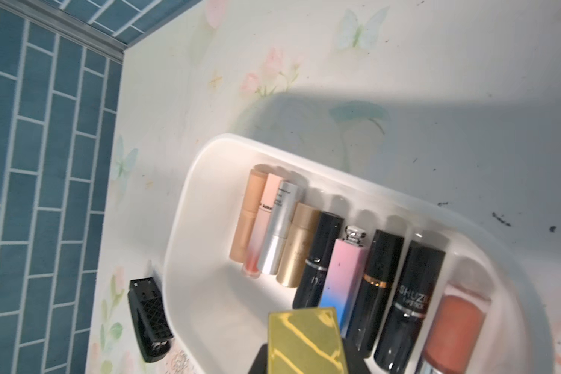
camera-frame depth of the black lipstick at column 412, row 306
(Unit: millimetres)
152 mm
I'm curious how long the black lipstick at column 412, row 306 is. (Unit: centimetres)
7.6 cm
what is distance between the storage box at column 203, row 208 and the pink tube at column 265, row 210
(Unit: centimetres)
5.9 cm
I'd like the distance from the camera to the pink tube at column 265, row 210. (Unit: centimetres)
23.0 cm
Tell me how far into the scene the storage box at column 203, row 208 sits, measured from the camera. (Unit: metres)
0.234 m
